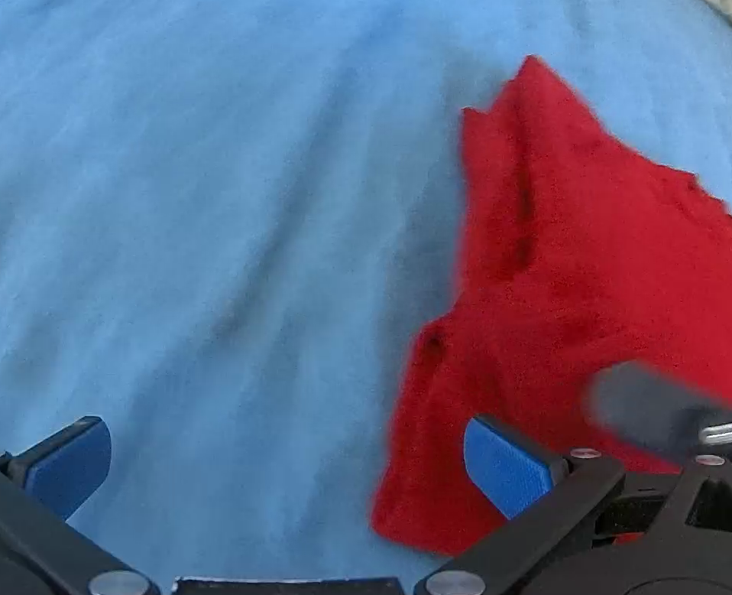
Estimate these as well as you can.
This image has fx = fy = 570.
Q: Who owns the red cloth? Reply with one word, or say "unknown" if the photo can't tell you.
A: Unknown
Q: the depth at the blue bedspread located at (81, 129) in inches? Number only.
A: 7.3
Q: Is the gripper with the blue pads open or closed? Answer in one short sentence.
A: The gripper is open.
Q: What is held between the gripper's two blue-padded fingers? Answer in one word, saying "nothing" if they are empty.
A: Nothing
